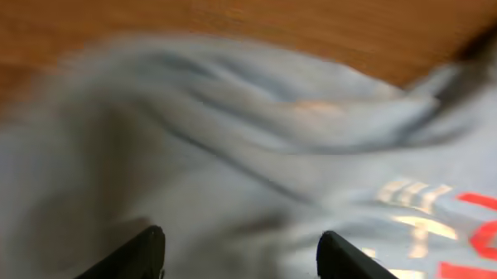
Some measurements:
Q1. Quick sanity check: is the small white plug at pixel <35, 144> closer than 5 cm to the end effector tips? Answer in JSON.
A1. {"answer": null}

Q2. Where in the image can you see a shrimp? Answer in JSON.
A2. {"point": null}

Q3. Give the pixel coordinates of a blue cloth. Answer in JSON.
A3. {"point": [251, 161]}

